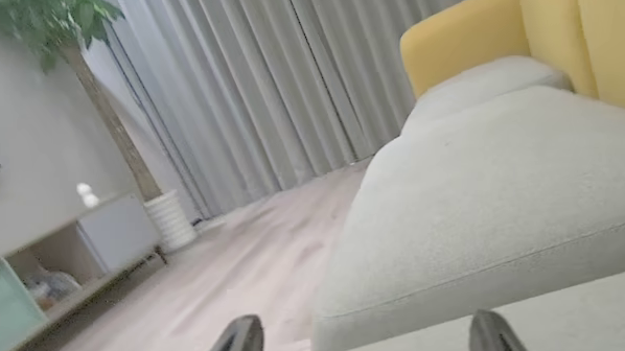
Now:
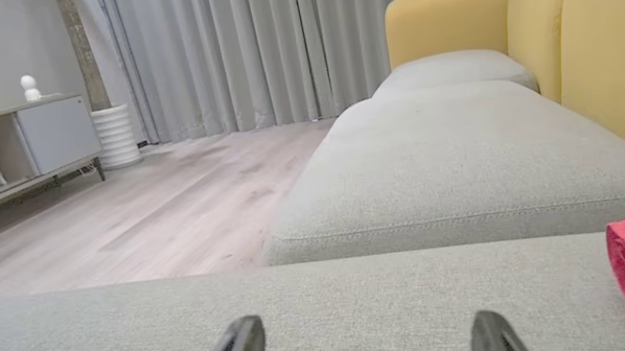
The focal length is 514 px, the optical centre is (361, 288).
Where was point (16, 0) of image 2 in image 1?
[61, 118]
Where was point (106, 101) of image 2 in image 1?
[156, 190]
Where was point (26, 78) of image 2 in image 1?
[82, 186]
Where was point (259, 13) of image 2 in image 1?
[280, 75]
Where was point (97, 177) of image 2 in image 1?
[160, 262]
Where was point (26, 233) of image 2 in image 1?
[103, 330]
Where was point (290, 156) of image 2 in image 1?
[333, 204]
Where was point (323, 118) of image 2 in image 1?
[359, 160]
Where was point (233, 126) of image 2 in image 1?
[276, 187]
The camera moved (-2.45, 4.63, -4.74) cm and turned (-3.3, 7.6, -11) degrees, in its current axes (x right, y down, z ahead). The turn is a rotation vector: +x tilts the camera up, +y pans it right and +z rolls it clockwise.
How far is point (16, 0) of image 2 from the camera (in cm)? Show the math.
Match in image 1: (61, 118)
Lens distortion: too large to triangulate
Depth by eye ≈ 282.5 cm
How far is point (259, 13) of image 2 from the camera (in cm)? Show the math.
Match in image 1: (280, 75)
Lens distortion: small
Without the rotation = (280, 75) rotated by (3.3, -7.6, 11) degrees = (253, 15)
Disparity in x = 253 - 259 = -6 px, too small to triangulate
Depth by eye ≈ 346.3 cm
